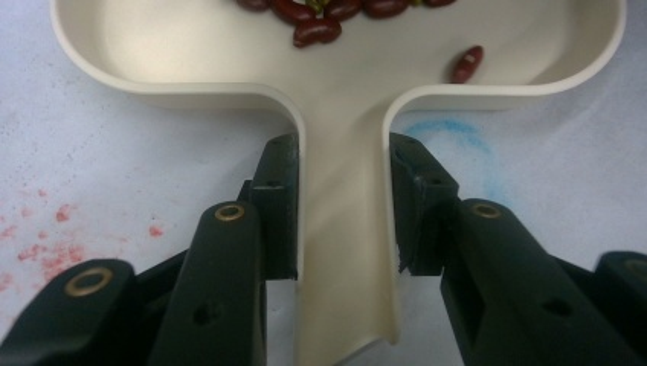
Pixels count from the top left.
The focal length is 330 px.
Input: In this picture, how far from the camera is the spot at (55,75)?
[A] 119mm
[B] 249mm
Output: A
Input: Give me the range from the camera to the spot at (3,217).
[A] 113mm
[B] 245mm
Output: A
Input: Next: the spot at (408,232) or the spot at (344,121), which is closer to the camera?
[A] the spot at (408,232)
[B] the spot at (344,121)
Output: A
Input: how far is it the spot at (344,121) to the spot at (3,217)
[A] 120mm
[B] 200mm
Output: A
Input: depth check: the spot at (397,311) vs the spot at (45,125), which is farther
[A] the spot at (45,125)
[B] the spot at (397,311)
Output: A
Input: 56mm — is the spot at (113,238) closer than that to the camera?
[A] Yes
[B] No
Output: B
